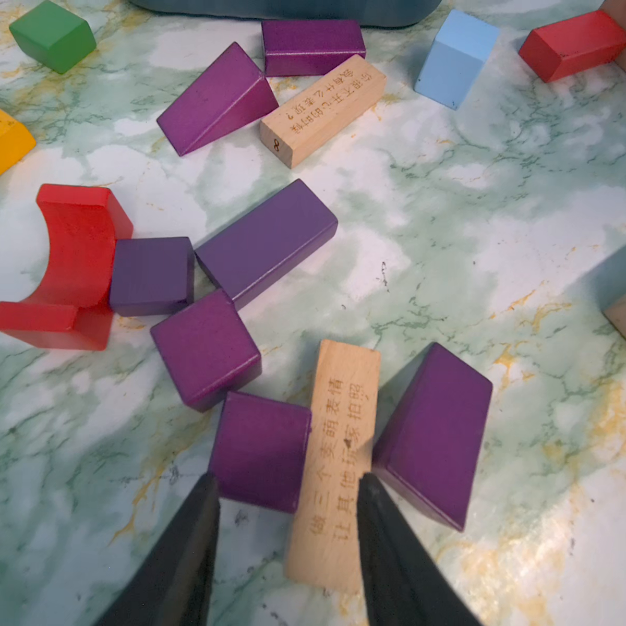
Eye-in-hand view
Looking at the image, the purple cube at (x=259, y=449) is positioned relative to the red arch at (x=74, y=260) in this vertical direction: down.
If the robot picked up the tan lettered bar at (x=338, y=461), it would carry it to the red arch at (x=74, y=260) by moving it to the left in the frame.
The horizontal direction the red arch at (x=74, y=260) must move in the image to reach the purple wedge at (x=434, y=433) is right.
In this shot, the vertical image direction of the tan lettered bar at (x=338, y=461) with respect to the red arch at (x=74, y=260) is down.
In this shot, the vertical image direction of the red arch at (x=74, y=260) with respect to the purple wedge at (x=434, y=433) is up.
